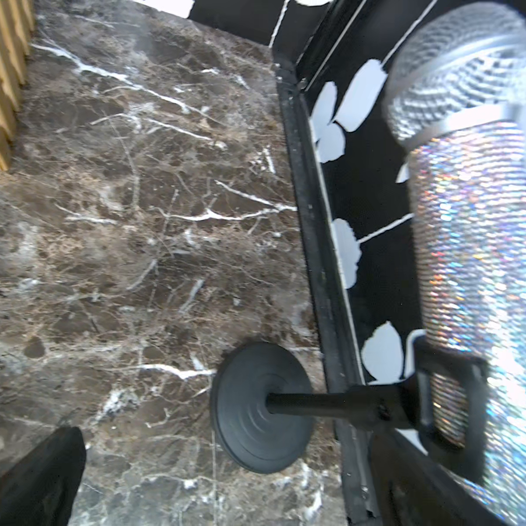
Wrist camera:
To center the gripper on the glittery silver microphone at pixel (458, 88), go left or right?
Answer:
right
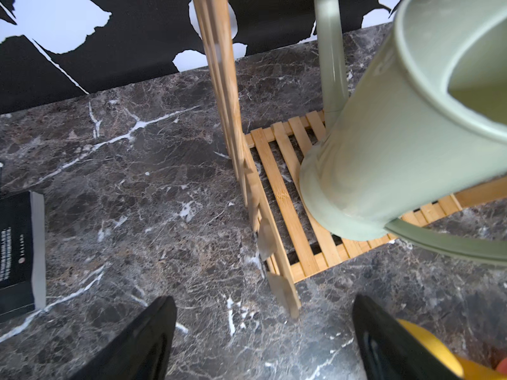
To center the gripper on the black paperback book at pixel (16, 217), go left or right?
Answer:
left
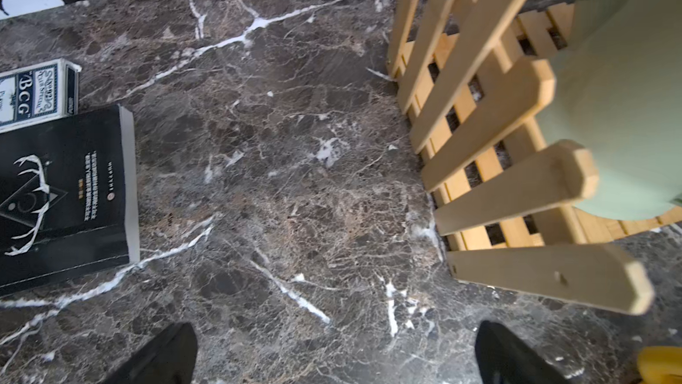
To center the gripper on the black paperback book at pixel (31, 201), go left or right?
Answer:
left
